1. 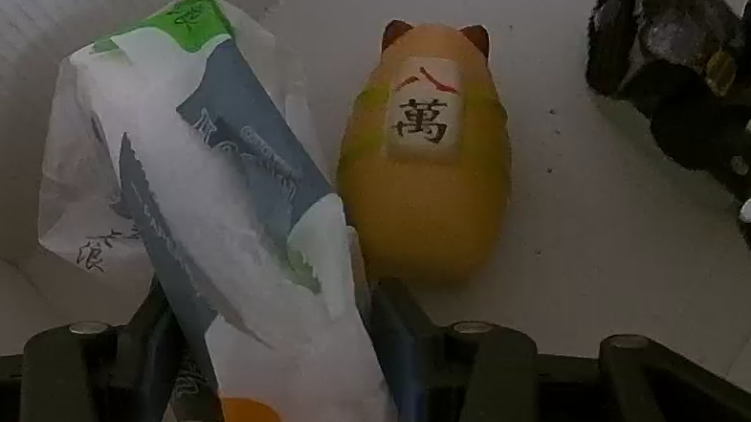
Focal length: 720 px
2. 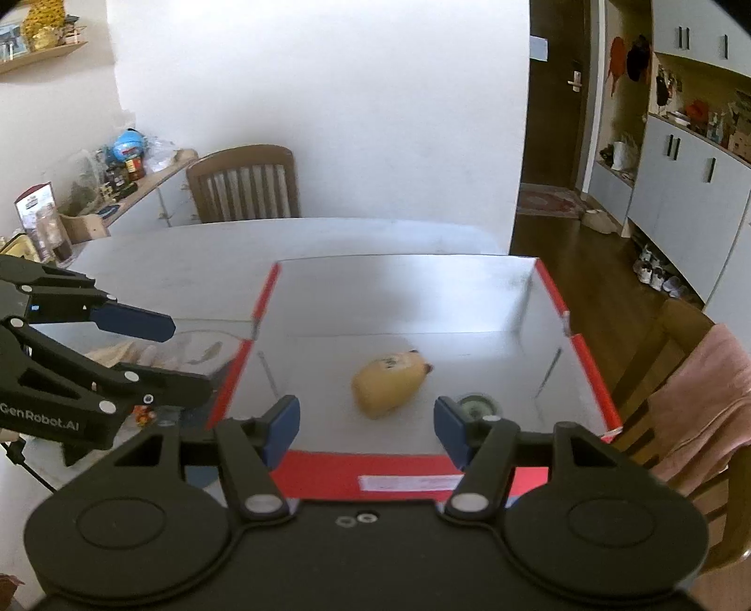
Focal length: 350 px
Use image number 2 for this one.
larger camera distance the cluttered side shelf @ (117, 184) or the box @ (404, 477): the cluttered side shelf
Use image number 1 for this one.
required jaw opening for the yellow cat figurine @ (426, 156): 4.5 cm
